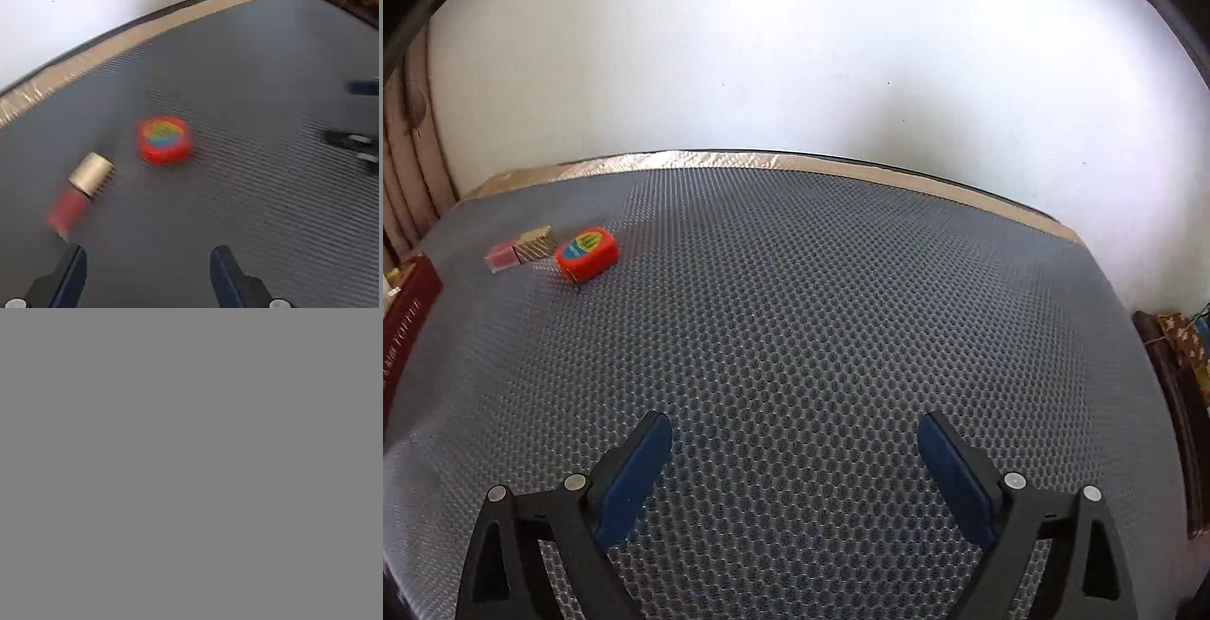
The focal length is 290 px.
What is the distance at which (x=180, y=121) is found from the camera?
300 mm

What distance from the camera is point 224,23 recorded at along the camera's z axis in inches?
16.28

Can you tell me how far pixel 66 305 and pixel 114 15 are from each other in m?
0.482

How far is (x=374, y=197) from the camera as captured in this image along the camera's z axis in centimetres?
24.2

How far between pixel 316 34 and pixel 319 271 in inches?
14.15

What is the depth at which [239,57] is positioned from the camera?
36.2 cm

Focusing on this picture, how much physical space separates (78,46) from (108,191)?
28.4 centimetres

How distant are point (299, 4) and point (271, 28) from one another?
0.136 metres

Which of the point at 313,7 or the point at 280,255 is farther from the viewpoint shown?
the point at 313,7

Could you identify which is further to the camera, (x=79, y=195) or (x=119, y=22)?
(x=119, y=22)

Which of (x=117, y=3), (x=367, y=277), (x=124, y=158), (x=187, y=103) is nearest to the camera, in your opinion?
(x=367, y=277)

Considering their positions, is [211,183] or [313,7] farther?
[313,7]

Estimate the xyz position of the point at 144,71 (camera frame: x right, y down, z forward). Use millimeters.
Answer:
(-55, -106, 351)

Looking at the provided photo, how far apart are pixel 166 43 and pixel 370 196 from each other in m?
0.322

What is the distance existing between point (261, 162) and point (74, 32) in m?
0.363

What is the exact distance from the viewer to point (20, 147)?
29.1cm

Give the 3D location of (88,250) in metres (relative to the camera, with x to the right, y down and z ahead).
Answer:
(-0.085, 0.082, 0.223)

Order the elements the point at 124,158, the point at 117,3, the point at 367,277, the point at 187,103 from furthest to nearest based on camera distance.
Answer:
the point at 117,3 → the point at 187,103 → the point at 124,158 → the point at 367,277

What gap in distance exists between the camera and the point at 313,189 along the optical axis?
25.0 cm

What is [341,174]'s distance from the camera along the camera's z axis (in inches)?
10.14

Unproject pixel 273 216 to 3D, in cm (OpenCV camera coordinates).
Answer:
(7.4, 5.3, 23.7)

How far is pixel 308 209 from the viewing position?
23.9cm

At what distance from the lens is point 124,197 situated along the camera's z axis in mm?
252
